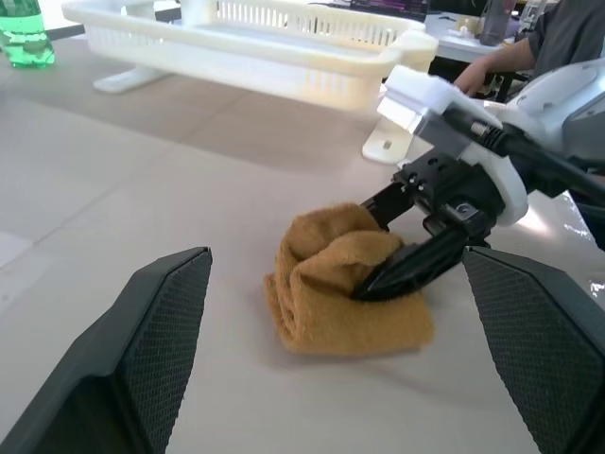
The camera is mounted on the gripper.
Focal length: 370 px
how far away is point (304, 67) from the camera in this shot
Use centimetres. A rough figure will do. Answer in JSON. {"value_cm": 31}
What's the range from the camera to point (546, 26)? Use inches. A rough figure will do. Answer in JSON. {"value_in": 37}
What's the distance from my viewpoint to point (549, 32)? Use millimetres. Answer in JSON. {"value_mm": 932}
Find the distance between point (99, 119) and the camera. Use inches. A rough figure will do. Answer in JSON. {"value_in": 16}
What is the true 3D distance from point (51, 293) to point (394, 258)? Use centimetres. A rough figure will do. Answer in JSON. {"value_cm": 20}
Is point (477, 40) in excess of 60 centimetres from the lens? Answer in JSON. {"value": true}
